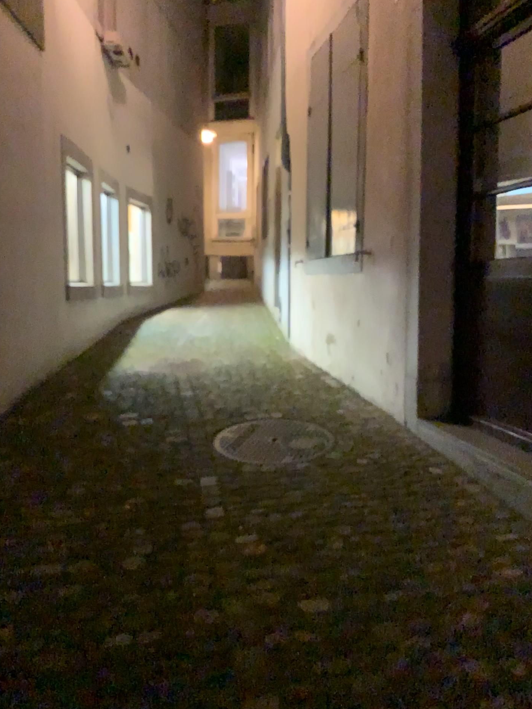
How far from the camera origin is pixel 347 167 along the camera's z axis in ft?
15.6

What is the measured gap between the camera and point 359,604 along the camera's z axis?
6.70 ft

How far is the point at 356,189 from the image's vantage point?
443 cm

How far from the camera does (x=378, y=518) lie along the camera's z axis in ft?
8.58

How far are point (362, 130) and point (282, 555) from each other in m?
3.06

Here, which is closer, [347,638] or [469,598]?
[347,638]

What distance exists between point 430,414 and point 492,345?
647 mm

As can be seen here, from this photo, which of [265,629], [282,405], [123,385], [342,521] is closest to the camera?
[265,629]

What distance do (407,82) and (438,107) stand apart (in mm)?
247

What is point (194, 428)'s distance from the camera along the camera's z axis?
3.77 meters

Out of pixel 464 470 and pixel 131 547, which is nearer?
pixel 131 547

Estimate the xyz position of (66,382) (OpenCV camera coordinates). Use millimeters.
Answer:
(-1549, 220, 4742)

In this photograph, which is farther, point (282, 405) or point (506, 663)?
point (282, 405)

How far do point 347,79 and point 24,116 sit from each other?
2.46 meters

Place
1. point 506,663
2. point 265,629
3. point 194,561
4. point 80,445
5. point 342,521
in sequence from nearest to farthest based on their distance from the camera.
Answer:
point 506,663, point 265,629, point 194,561, point 342,521, point 80,445

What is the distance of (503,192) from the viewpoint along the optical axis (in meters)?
3.15

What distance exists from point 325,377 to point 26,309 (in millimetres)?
2316

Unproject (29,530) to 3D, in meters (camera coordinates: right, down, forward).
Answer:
(-0.98, 0.73, 2.54)

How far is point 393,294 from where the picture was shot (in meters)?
3.80

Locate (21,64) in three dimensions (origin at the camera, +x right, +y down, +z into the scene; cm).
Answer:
(-170, -201, 419)

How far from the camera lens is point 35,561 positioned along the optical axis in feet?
7.58

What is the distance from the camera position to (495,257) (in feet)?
10.4

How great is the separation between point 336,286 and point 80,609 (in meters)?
3.40
